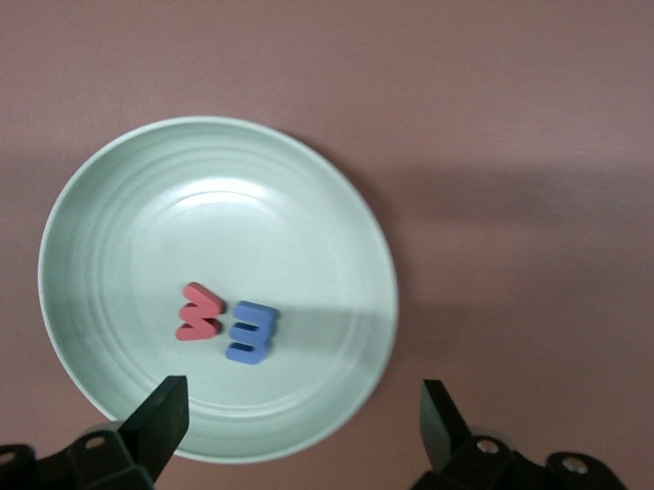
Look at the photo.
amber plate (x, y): Not in this picture
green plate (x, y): column 93, row 214
